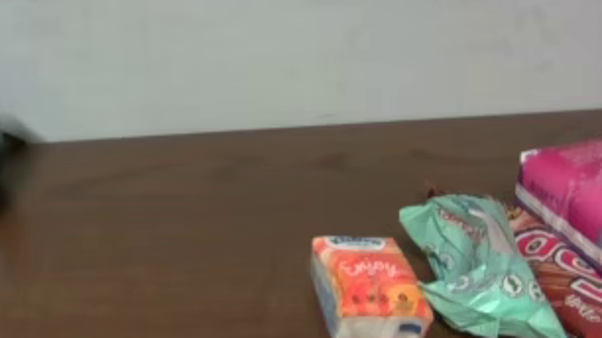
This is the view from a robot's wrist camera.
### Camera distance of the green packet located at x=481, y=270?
0.368 m

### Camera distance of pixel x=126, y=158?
0.571 m

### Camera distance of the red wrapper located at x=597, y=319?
0.353 m

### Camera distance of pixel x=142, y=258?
0.427 m

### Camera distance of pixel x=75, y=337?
0.352 m

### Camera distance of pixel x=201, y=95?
0.601 m

